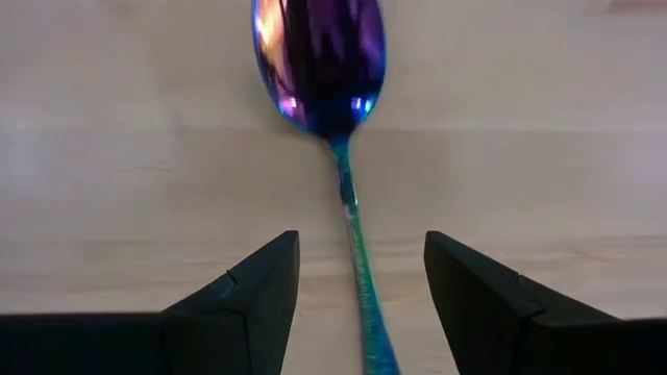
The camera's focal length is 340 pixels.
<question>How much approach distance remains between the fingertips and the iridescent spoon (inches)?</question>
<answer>roughly 0.7 in</answer>
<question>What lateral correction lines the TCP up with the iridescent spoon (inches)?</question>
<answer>left by 0.6 in</answer>
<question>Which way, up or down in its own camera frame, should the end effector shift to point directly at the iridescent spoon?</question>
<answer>up</answer>
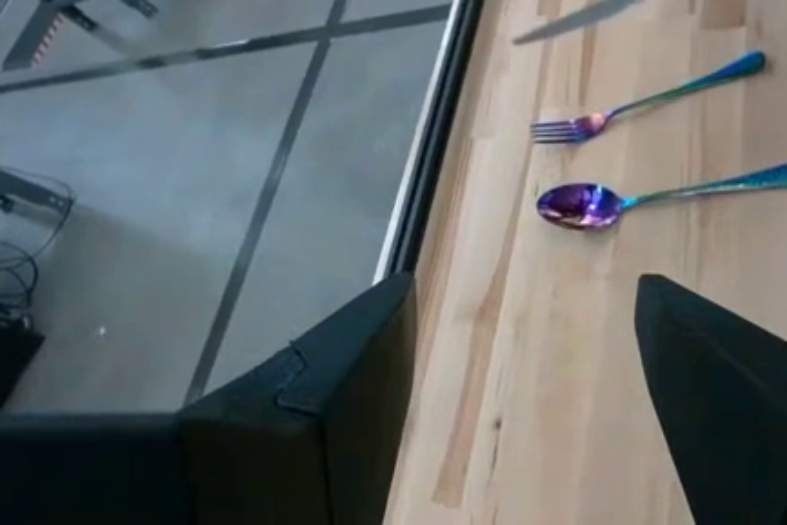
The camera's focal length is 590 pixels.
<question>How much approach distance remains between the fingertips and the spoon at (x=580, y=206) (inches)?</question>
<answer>roughly 13.7 in</answer>
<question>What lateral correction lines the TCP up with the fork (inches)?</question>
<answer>right by 2.6 in</answer>
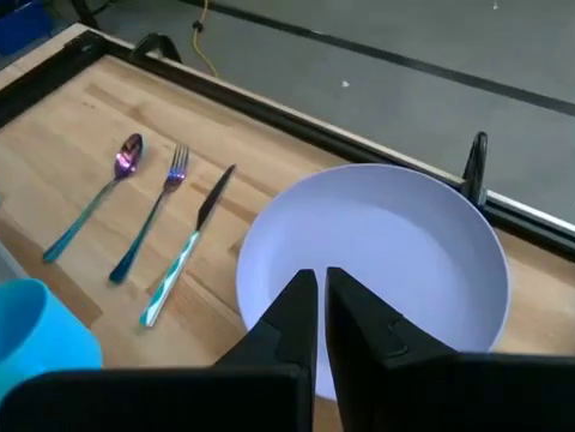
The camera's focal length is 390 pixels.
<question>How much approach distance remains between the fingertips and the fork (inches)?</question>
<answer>roughly 16.4 in</answer>
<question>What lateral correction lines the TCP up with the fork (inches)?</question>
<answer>left by 5.8 in</answer>
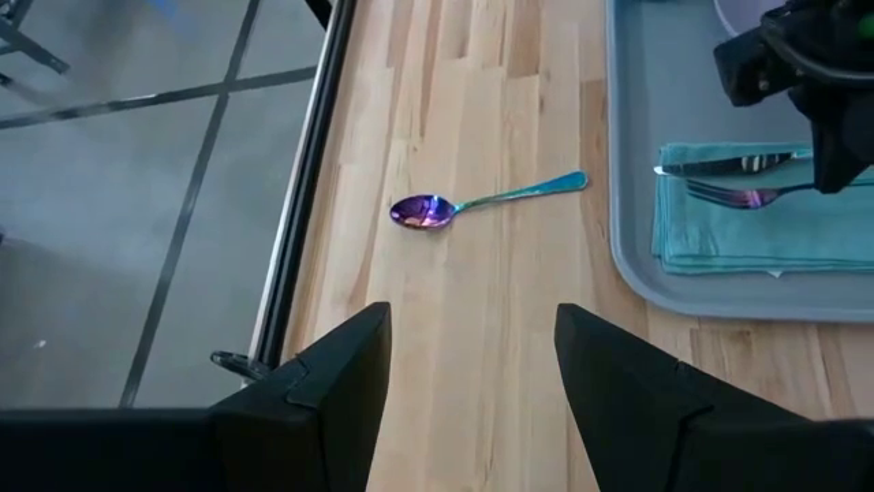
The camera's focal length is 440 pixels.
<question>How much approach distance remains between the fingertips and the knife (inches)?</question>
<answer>roughly 11.5 in</answer>
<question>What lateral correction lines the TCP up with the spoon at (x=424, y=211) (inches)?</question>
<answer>left by 1.1 in</answer>
